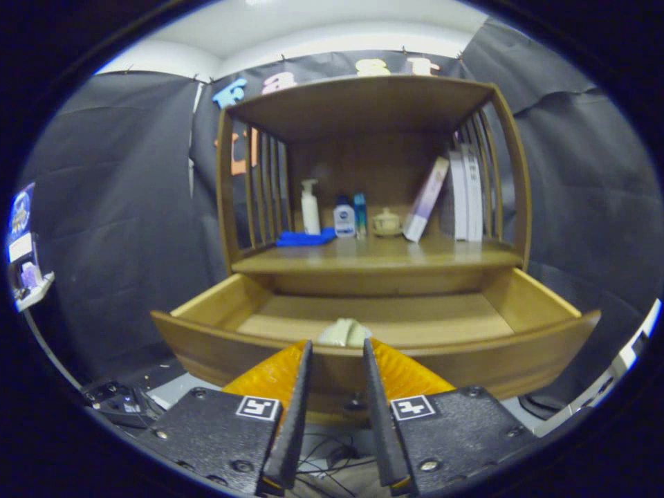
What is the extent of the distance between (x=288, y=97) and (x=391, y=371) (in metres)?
0.499

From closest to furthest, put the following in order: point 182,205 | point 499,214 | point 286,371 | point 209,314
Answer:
point 286,371 < point 209,314 < point 499,214 < point 182,205

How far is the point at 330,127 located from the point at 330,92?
214 millimetres

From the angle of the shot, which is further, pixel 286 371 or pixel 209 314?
pixel 209 314

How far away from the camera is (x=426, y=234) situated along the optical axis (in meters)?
0.596

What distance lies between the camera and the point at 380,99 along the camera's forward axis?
35.9 centimetres

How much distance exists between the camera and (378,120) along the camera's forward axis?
0.486m

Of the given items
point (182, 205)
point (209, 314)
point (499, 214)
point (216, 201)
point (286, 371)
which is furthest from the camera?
point (216, 201)

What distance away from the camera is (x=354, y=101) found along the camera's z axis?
1.227 ft

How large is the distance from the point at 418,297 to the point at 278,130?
1.995 ft

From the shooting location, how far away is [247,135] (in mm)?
451

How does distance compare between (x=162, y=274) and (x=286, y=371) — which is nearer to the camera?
(x=286, y=371)

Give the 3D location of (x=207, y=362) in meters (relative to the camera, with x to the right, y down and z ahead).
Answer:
(-0.148, 0.152, 0.197)

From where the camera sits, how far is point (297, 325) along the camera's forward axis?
377 mm

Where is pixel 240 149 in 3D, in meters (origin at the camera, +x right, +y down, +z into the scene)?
(-0.497, -0.617, 1.011)

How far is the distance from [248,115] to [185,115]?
3.498 ft

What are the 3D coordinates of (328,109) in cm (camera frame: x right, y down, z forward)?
(-1.0, -37.0, 41.7)

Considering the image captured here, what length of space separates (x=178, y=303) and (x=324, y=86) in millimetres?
1233

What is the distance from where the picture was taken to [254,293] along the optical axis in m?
0.433

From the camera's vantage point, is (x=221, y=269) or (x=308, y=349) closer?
(x=308, y=349)

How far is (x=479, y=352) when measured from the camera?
0.404ft

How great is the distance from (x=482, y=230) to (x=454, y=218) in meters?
0.081

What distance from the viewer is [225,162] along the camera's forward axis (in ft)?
1.241
